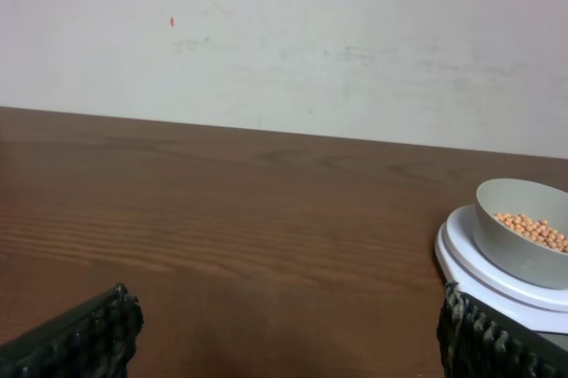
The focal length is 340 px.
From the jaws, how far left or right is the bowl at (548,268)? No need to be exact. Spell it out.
Right: twenty centimetres.
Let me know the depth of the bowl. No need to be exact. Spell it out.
Twenty-six centimetres.
